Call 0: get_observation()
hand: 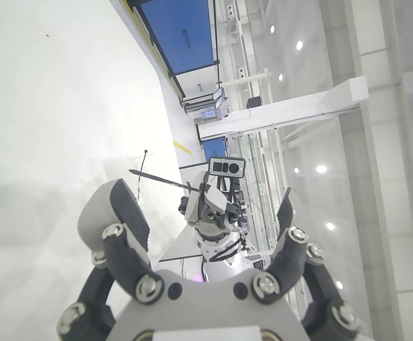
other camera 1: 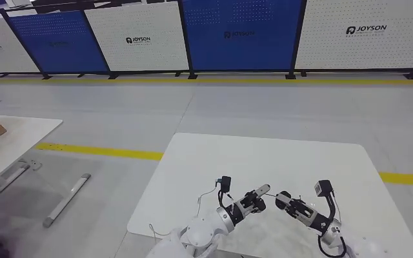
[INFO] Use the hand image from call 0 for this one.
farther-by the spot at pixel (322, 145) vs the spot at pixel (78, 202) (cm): 338
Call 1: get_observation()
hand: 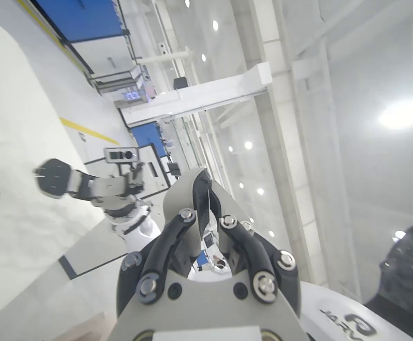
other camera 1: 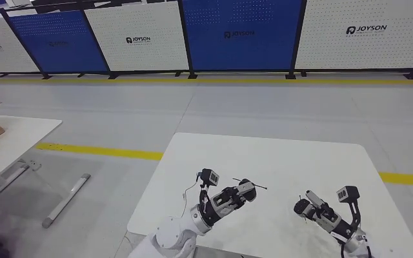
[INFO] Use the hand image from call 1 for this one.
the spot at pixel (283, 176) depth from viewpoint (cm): 368
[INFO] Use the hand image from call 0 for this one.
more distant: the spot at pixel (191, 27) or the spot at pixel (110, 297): spot at pixel (191, 27)
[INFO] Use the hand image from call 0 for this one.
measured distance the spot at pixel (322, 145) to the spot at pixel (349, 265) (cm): 267
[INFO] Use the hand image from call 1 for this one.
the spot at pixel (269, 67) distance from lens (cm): 307
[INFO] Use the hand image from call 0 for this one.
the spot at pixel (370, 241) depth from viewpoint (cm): 275
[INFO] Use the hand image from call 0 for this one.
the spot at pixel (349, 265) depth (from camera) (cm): 311
